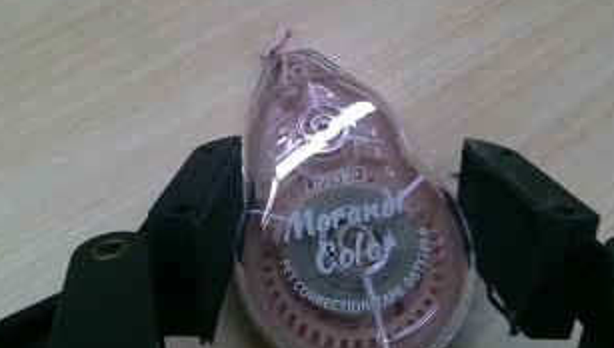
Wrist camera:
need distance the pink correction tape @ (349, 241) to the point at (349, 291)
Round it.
0.01 m
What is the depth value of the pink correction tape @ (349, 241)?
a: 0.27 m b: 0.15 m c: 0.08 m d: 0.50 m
c
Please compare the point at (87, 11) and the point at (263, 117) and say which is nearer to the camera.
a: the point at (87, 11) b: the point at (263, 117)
b
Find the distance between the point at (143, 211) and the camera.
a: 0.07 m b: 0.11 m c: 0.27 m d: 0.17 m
b
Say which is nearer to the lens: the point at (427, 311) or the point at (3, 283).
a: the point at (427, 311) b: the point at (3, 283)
a
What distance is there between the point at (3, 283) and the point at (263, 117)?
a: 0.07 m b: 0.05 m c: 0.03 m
a
